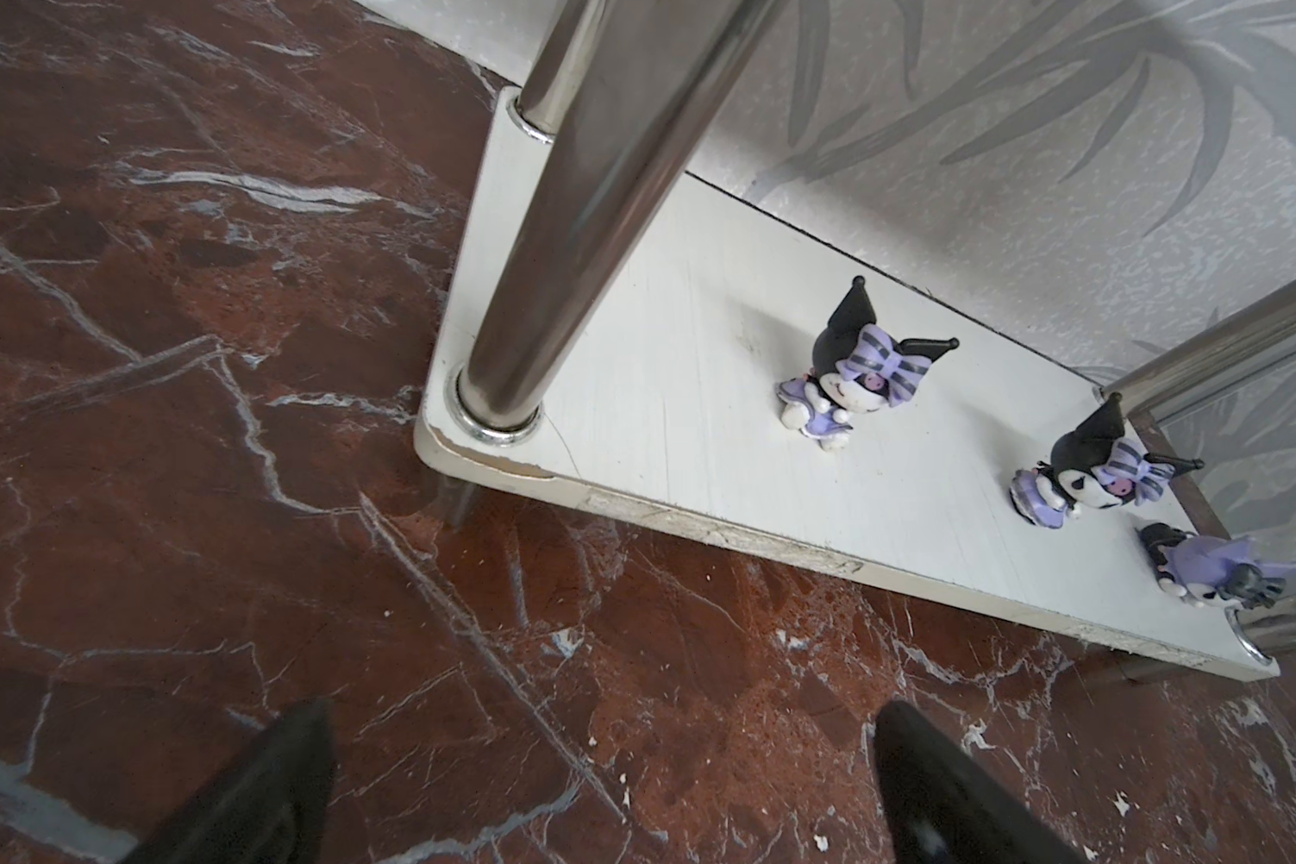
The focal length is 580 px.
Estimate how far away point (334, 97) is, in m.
0.323
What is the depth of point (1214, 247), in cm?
57.2
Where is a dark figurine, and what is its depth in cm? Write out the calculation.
Location: (868, 370)
Opposite edges: (815, 342), (900, 403)
Span in pixels = √((900 − 815)² + (403 − 342)²) = 105 px
True span ≈ 3.8 cm
Distance = focal length × true span / span in pixels = 580 × 3.8 / 105 = 21.0 cm
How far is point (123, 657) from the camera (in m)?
0.161
